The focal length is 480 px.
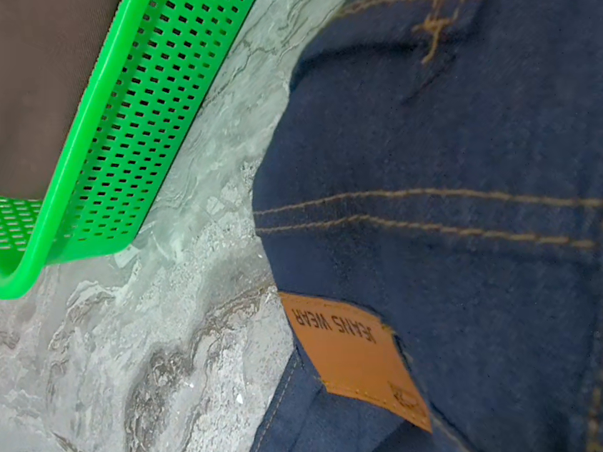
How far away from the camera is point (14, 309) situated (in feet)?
1.645

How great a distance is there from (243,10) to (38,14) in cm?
12.6

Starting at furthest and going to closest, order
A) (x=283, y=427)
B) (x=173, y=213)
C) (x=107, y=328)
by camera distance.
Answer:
(x=107, y=328) → (x=173, y=213) → (x=283, y=427)

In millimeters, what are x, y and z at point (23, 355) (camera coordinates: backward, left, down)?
(-479, 294, 128)

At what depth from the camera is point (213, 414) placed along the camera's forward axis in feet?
1.013

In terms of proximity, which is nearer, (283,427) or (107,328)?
(283,427)

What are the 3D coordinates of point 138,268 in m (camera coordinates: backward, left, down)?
(-0.372, 0.132, 0.032)

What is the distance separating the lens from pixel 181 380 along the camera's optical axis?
32.9cm

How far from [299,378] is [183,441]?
0.117m

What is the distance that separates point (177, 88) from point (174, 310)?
0.476 ft

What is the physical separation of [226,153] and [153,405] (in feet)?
0.600

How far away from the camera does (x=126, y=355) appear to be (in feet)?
1.221

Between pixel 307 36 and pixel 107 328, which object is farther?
pixel 107 328

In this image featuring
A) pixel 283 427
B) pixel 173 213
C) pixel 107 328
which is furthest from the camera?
pixel 107 328

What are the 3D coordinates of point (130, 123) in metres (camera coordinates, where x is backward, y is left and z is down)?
(-0.296, 0.108, -0.059)

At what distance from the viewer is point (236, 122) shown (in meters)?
0.321

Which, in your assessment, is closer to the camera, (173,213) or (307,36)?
(307,36)

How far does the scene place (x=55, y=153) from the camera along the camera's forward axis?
1.038ft

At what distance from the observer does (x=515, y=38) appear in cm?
12.0

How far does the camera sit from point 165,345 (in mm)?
343

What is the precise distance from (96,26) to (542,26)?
0.854 ft

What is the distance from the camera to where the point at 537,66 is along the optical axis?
114mm

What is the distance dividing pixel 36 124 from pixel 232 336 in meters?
0.184
